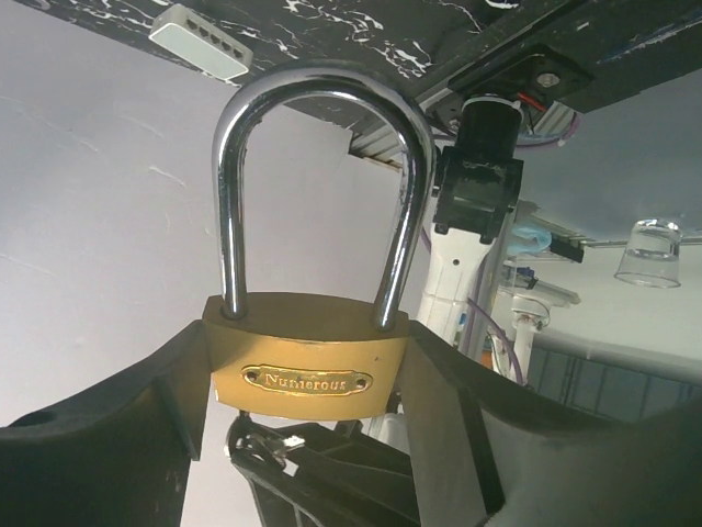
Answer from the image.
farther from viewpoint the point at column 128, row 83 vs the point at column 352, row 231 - The point at column 352, row 231.
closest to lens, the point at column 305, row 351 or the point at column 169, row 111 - The point at column 305, row 351.
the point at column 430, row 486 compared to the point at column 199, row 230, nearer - The point at column 430, row 486.
